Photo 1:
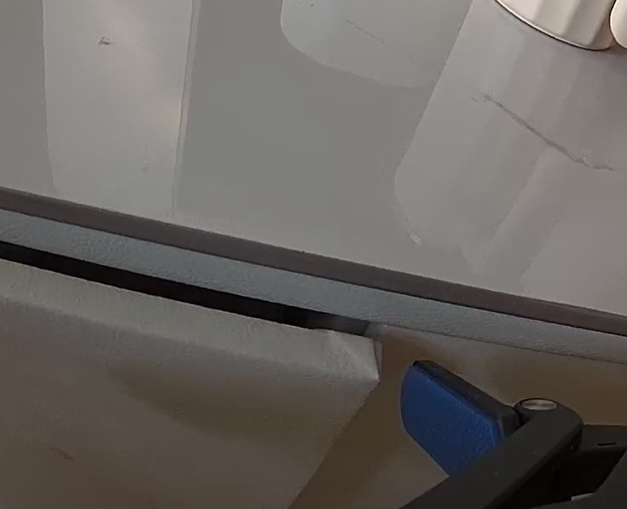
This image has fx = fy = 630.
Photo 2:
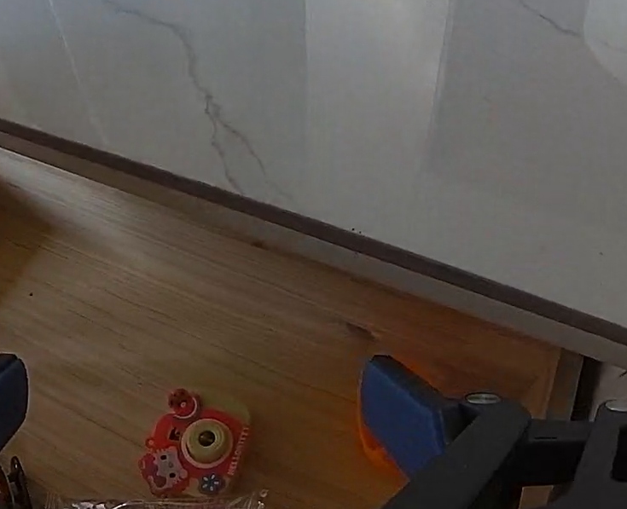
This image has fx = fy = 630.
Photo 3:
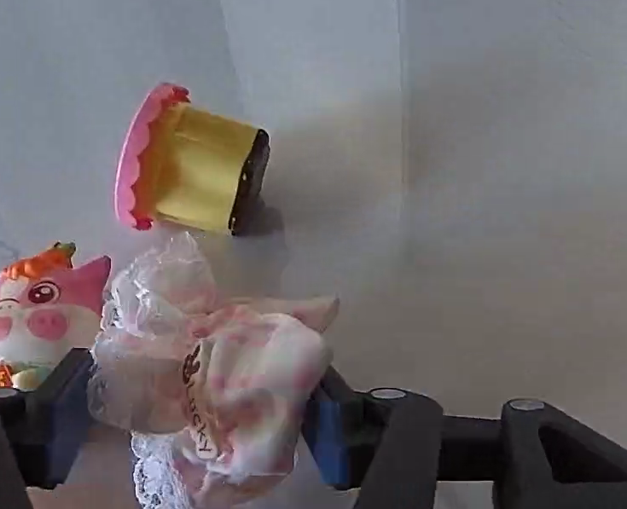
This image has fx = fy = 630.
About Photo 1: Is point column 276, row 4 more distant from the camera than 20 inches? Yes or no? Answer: no
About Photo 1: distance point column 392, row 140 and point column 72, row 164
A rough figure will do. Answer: 4 inches
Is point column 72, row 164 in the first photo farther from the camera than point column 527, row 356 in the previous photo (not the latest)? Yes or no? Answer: no
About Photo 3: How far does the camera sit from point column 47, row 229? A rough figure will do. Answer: 9 inches
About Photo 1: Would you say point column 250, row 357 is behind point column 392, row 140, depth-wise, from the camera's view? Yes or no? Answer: no
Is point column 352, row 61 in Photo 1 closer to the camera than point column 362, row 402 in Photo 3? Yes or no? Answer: no
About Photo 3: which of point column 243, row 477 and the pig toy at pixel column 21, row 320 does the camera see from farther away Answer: the pig toy at pixel column 21, row 320
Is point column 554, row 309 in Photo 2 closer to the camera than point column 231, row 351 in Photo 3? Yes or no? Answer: no
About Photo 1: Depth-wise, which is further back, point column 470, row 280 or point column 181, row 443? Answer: point column 181, row 443
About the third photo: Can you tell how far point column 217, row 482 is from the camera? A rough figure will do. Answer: 5 inches
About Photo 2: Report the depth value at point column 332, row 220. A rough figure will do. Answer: 7 inches
